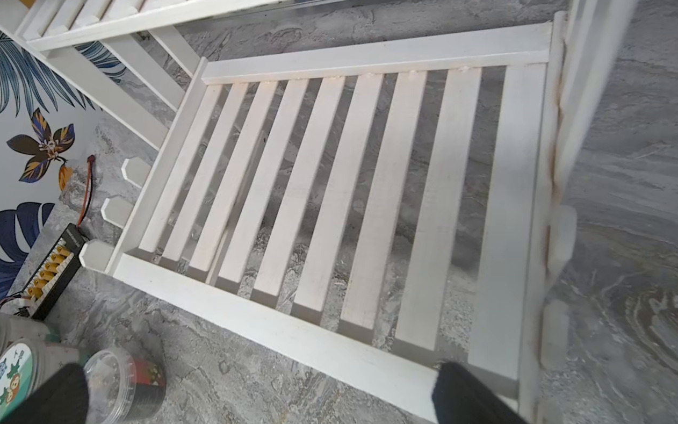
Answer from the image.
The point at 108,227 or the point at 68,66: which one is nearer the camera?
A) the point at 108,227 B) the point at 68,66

B) the point at 68,66

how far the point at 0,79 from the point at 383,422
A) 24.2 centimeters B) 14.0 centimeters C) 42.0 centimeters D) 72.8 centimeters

D) 72.8 centimeters

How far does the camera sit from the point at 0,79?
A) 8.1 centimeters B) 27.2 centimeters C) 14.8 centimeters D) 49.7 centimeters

D) 49.7 centimeters

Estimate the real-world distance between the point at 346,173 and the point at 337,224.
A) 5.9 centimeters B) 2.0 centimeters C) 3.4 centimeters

C) 3.4 centimeters

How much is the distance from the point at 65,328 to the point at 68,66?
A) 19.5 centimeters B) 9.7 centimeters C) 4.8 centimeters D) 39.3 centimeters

D) 39.3 centimeters

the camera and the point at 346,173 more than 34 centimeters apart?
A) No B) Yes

A) No

